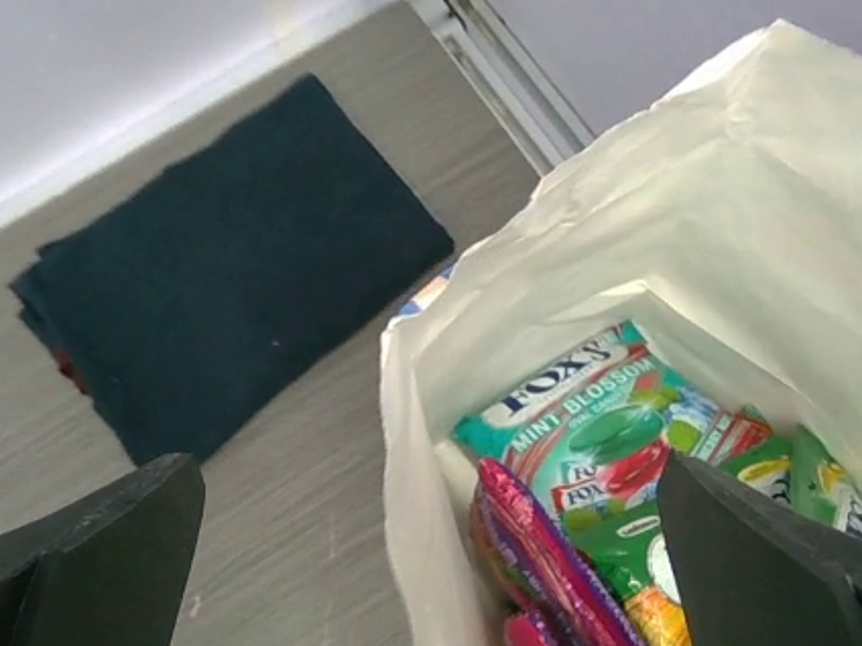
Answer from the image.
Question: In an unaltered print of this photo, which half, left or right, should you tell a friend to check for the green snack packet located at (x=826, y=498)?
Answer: right

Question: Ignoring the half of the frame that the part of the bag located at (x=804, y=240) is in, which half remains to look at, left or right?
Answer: left

